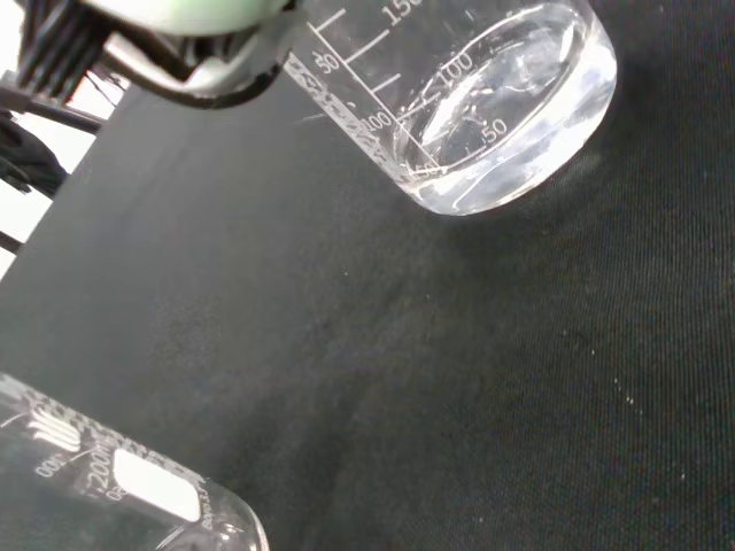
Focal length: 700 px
(1) How far is point [215, 507] from where the picture was taken? In centimeters, please. Spell it out.
Solution: sixteen centimetres
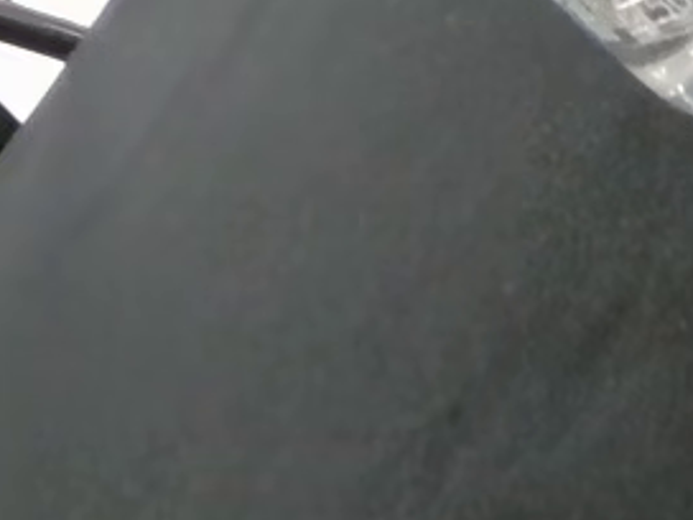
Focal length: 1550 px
(2) How far is point [243, 100] from where the picture was taken? In centimeters, please. Spell it out.
Solution: thirty-eight centimetres
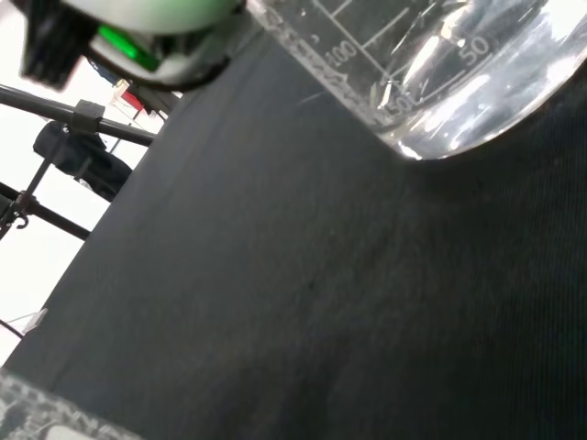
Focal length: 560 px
(3) How far is point [162, 290] from where the picture was taken? In centimeters, please. Spell it out.
Solution: twenty-seven centimetres
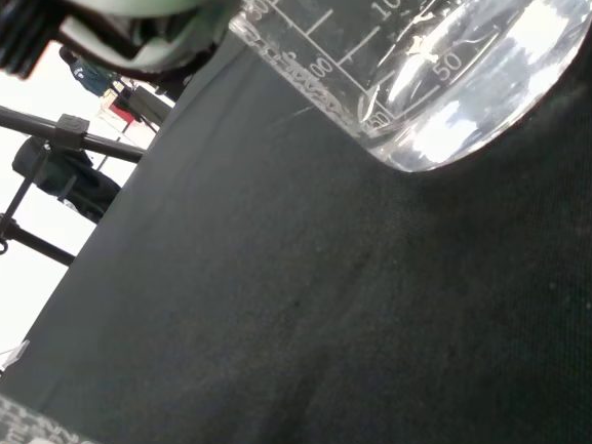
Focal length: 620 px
(4) How far is point [360, 390] from where the picture was taken? In centimeters, please. Spell it out.
Solution: thirteen centimetres
